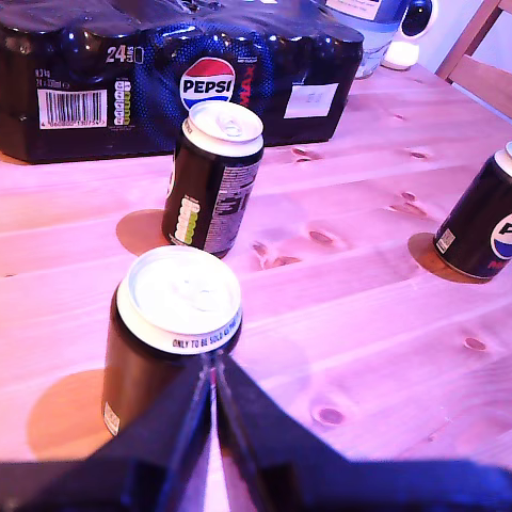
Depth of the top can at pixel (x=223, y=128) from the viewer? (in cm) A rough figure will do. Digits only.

31

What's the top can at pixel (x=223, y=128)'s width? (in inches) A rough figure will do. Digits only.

2

